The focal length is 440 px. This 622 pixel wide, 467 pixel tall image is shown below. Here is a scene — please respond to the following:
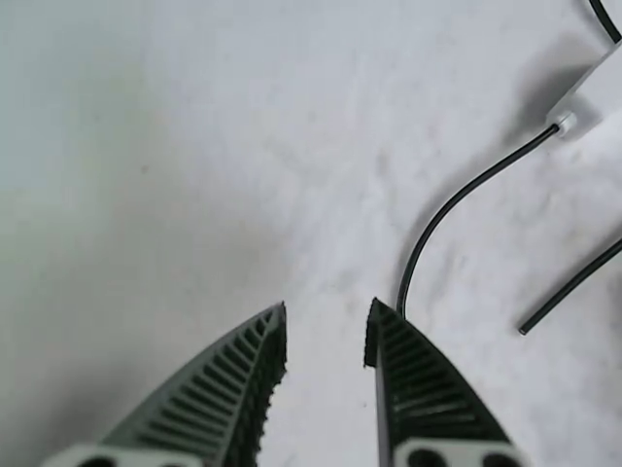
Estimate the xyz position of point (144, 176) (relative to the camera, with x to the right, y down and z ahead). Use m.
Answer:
(-0.077, -0.027, 0.203)

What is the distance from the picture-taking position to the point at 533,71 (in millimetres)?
209

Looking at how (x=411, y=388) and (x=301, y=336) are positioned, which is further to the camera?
(x=301, y=336)

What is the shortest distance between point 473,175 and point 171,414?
0.534ft

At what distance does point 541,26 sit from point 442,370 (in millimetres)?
194

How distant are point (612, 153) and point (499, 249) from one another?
7.0 centimetres

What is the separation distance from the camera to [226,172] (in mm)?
202

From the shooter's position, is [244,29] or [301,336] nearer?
[301,336]

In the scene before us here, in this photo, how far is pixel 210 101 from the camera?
210mm

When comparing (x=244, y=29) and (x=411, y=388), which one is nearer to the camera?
(x=411, y=388)

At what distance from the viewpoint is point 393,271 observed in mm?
189

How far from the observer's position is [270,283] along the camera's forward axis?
0.189 m

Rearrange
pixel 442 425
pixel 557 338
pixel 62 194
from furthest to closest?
pixel 62 194, pixel 557 338, pixel 442 425

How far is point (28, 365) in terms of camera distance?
18.5 cm

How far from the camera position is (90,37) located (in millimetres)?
221

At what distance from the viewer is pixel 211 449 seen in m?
0.077

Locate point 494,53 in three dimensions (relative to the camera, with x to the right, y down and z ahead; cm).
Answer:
(8.8, -8.7, 21.2)

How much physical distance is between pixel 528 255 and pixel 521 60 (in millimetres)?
95

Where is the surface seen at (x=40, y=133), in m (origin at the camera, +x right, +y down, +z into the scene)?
(-0.128, -0.048, 0.209)

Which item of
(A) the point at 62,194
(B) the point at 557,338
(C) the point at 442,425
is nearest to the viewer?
(C) the point at 442,425

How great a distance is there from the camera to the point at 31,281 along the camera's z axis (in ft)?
0.633

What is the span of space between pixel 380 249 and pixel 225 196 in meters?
0.073

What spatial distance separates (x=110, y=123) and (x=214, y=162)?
0.179 ft
